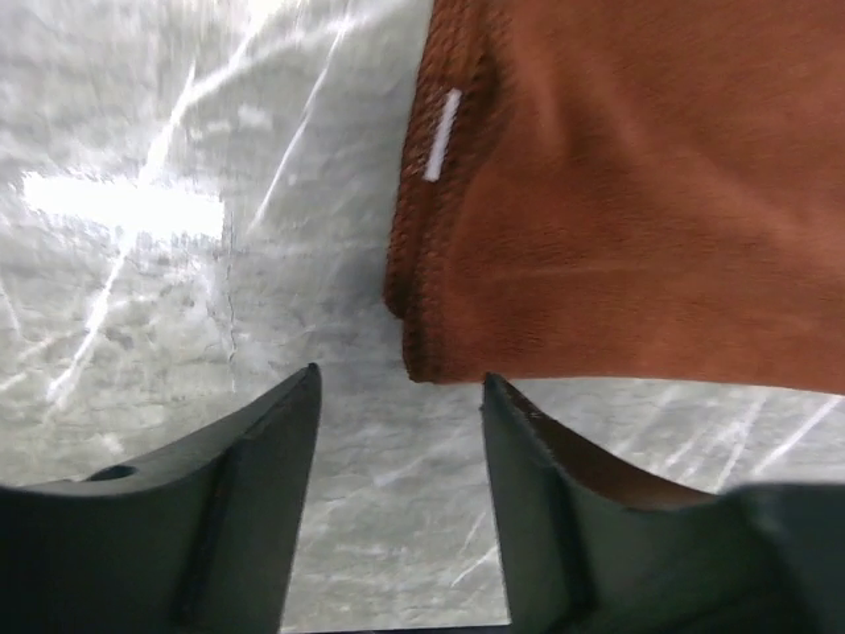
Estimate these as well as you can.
How far do the fingertips need to slide left or right to match up with the rust-brown towel near x=623, y=188?
right by 0.068 m
What's the lateral misalignment of the small white tag near x=453, y=99 relative to the jaws?
right by 0.014 m
Advance the TCP 0.1 m along its approach direction: would it remain short of the rust-brown towel near x=623, y=188?
no
From the tips of the fingers, how far forward along the approach axis is the small white tag near x=453, y=99?
roughly 0.055 m
